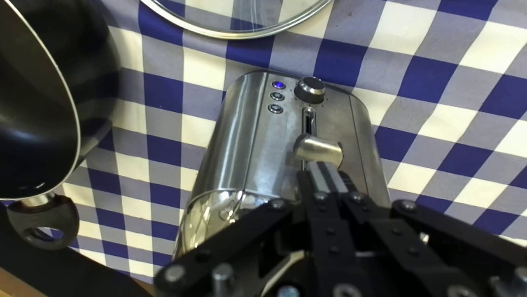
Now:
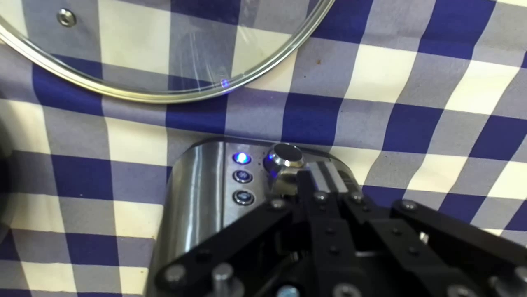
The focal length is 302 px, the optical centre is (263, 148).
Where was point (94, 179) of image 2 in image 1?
[171, 95]
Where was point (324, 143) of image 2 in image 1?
[348, 84]
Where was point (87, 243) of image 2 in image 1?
[161, 145]
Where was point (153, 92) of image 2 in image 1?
[219, 30]
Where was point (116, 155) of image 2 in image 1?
[188, 78]
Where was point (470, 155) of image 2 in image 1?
[480, 109]
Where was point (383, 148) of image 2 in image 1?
[399, 94]
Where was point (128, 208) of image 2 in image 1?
[191, 121]
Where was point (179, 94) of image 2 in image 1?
[238, 33]
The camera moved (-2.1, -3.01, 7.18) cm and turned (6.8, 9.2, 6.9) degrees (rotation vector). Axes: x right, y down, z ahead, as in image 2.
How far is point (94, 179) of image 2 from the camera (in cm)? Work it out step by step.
Match in image 1: (171, 95)
Lens distortion: small
Without the rotation = (171, 95) rotated by (-6.8, -9.2, -6.9) degrees = (112, 144)
Disparity in y = 144 - 179 = -35 px
Pixels from centre = 144 - 148 = -4 px
Depth = (focal length * move down - pixels from centre * move ahead) / disparity = (302 * (-3.01) - (-4) * 7.18) / (-35) = (-909.02 - (-28.72)) / (-35) = -880.3 / (-35) = 25.2 cm
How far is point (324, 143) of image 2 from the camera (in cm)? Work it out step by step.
Match in image 1: (348, 84)
Lens distortion: small
Without the rotation = (348, 84) rotated by (-6.8, -9.2, -6.9) degrees = (291, 116)
Disparity in x = 291 - 324 = -33 px
Pixels from centre = 291 - 263 = 28 px
Depth = (focal length * move right - pixels from centre * move ahead) / disparity = (302 * (-2.1) - 28 * 7.18) / (-33) = (-634.2 - 201.04) / (-33) = -835.24 / (-33) = 25.3 cm
